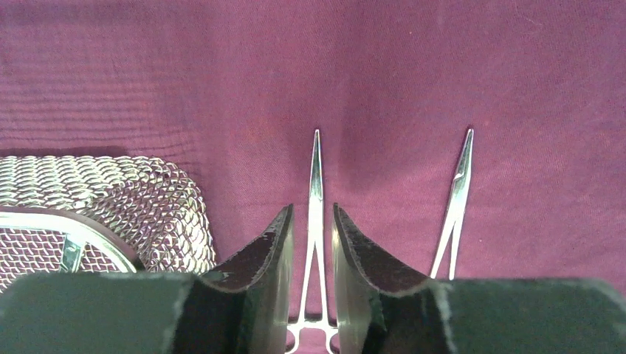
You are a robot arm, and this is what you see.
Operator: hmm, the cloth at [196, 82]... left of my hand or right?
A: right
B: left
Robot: B
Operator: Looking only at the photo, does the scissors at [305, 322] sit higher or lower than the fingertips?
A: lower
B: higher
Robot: A
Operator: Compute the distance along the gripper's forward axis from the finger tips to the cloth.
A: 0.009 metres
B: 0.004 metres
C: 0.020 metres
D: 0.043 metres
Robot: D
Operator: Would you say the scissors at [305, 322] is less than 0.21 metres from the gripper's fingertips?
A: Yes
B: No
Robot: A
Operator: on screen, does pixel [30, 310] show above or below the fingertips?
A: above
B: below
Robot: B
